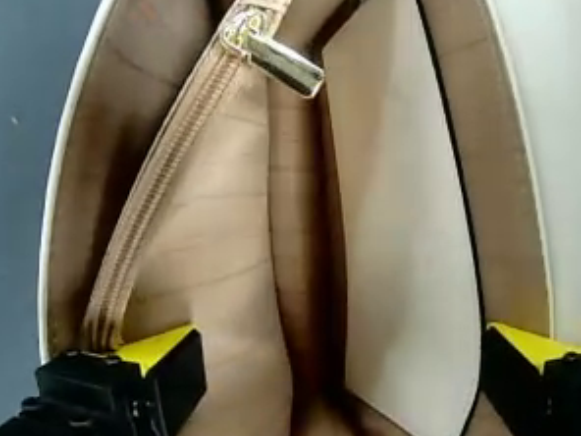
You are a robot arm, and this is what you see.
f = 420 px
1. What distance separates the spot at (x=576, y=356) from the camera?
Close to 3 in.
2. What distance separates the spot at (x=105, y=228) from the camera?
Close to 4 in.
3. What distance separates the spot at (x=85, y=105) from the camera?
Close to 3 in.
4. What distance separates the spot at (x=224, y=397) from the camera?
Close to 5 in.
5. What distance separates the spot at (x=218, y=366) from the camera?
Close to 5 in.
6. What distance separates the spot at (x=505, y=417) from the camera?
Close to 3 in.
